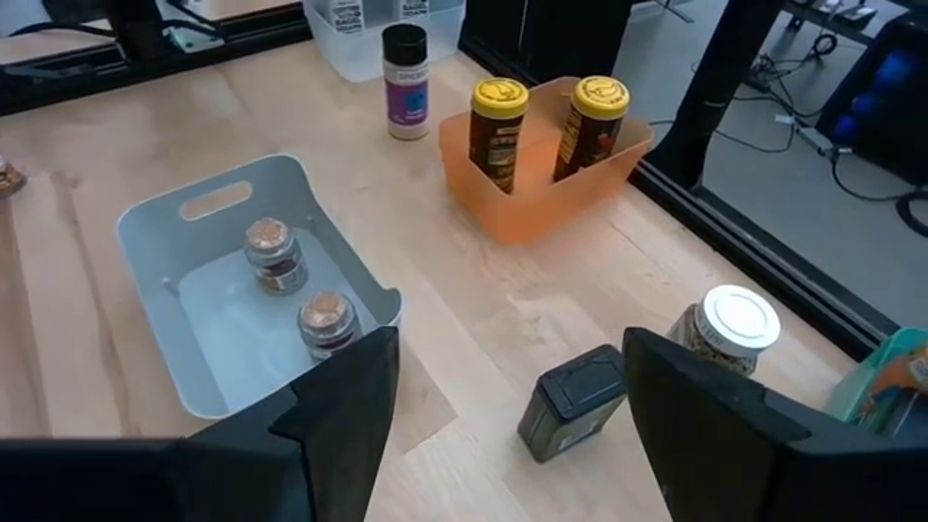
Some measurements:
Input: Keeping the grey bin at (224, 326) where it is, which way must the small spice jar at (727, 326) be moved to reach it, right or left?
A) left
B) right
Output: A
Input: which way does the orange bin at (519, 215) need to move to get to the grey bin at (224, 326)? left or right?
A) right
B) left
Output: B
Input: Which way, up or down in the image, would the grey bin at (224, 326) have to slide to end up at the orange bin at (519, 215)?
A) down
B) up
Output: B
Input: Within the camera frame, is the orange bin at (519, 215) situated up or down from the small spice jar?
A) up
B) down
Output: A
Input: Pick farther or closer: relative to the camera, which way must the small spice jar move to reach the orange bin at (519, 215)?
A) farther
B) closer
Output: A
